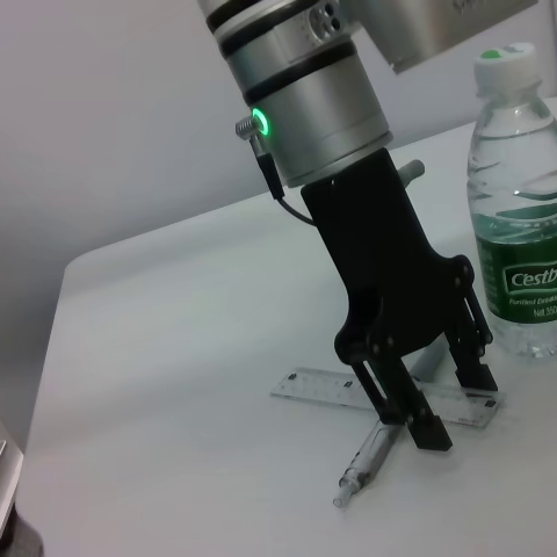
Input: A case fits the bottle seen at (523, 197) snugly. Would there be room to spare if the white cap seen at (508, 69) were put in it instead?
Output: Yes.
Input: After mirroring the image left-to-right, which would appear higher, the bottle seen at (523, 197) or the white cap seen at (508, 69)?
Output: The white cap.
